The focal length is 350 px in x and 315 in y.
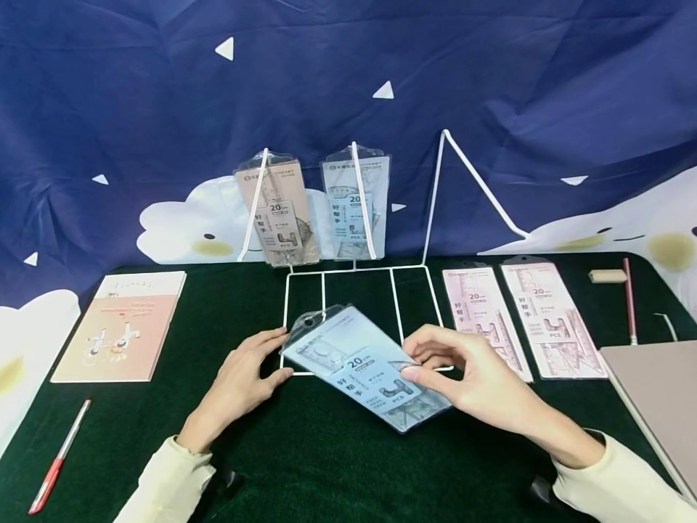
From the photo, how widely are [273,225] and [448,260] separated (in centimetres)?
32.9

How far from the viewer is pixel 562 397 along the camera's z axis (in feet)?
1.632

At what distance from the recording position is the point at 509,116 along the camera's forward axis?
421 mm

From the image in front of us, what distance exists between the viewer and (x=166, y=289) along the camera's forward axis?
646 millimetres

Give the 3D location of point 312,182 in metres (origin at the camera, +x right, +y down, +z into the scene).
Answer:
(-0.055, -0.132, 0.517)

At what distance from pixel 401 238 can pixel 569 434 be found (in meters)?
0.379

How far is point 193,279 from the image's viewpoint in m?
0.668

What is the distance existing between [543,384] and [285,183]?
469mm

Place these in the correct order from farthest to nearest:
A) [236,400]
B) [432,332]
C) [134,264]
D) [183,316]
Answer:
[134,264]
[183,316]
[236,400]
[432,332]

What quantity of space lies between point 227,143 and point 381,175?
204 mm

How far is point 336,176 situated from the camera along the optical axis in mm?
462

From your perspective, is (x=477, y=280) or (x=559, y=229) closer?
(x=559, y=229)

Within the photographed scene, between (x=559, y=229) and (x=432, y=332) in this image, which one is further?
(x=559, y=229)

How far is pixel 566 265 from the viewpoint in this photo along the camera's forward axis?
0.638 meters

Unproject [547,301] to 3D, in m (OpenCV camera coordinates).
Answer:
(0.317, 0.070, 0.588)

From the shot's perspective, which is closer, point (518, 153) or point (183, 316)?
point (518, 153)

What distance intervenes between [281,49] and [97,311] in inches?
23.84

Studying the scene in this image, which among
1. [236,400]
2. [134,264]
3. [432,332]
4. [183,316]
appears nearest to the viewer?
[432,332]

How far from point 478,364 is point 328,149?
0.337 metres

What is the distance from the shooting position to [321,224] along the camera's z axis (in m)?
0.598

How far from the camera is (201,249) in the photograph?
634 mm

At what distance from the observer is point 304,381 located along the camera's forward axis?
0.520 meters

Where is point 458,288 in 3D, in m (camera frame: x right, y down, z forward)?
(0.188, 0.052, 0.620)
